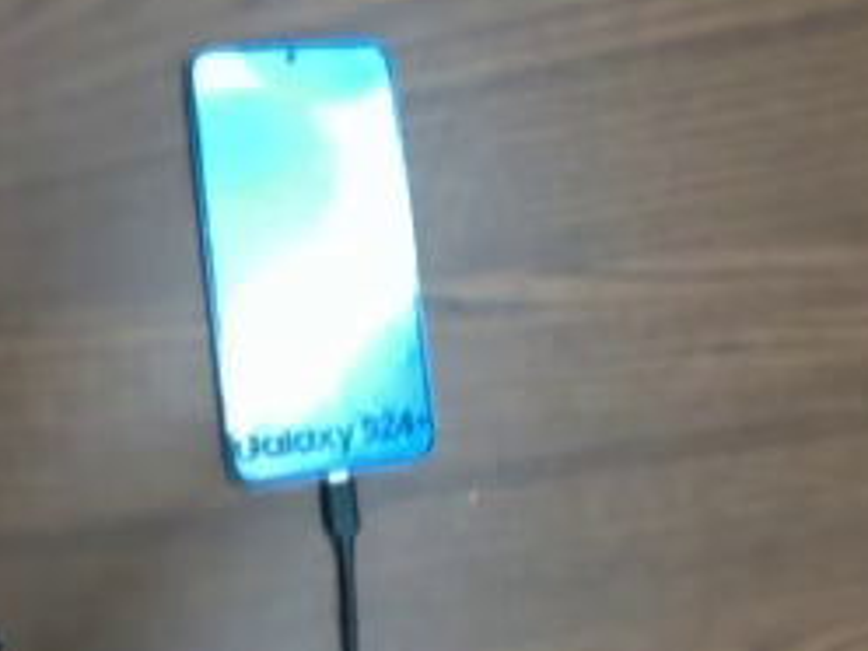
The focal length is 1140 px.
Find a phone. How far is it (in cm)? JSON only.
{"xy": [295, 103], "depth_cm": 41.5}
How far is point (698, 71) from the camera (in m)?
0.482
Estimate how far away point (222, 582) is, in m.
0.401
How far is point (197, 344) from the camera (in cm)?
40.6
